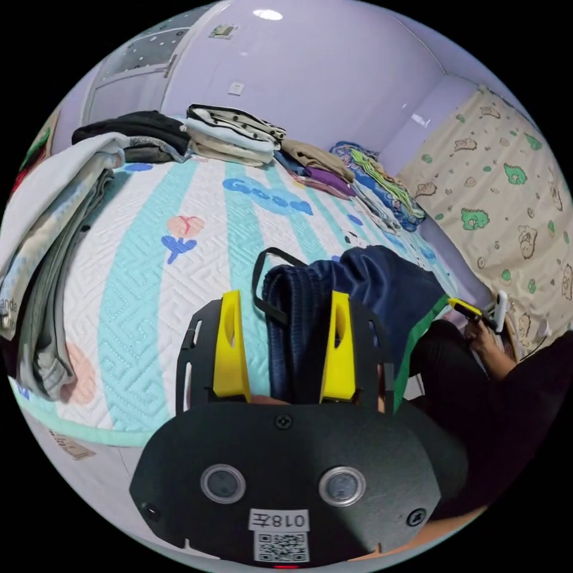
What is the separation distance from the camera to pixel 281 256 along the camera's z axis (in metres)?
0.415

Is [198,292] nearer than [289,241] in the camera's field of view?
Yes

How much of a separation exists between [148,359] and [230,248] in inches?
10.61

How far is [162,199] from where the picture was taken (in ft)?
1.095

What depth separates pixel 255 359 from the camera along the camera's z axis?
0.258 metres

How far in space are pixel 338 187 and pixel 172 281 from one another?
1179 millimetres

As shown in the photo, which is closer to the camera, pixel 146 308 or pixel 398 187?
pixel 146 308

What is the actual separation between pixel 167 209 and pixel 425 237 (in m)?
2.733

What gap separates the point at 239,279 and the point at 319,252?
0.999 ft

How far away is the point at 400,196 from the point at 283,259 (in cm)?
187.7

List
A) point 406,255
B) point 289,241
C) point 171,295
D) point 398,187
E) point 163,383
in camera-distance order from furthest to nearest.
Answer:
1. point 398,187
2. point 406,255
3. point 289,241
4. point 171,295
5. point 163,383

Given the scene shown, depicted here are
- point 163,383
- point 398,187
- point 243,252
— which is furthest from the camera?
point 398,187

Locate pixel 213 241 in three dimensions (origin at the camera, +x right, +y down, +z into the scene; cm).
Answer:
(-16.5, -11.2, 34.2)

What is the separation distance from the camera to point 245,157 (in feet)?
2.279

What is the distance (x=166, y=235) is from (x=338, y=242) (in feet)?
1.897

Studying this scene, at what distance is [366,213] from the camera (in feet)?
3.822

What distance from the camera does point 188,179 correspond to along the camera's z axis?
0.440 metres

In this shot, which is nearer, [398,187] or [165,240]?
[165,240]

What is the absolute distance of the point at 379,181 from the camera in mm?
1586

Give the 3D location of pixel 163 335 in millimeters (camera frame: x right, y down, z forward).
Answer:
(-182, 63, 200)

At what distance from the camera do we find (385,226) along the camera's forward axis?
3.789 feet

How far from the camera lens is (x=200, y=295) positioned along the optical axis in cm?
26.1

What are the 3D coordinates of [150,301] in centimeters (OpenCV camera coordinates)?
(-21.3, 1.4, 20.8)
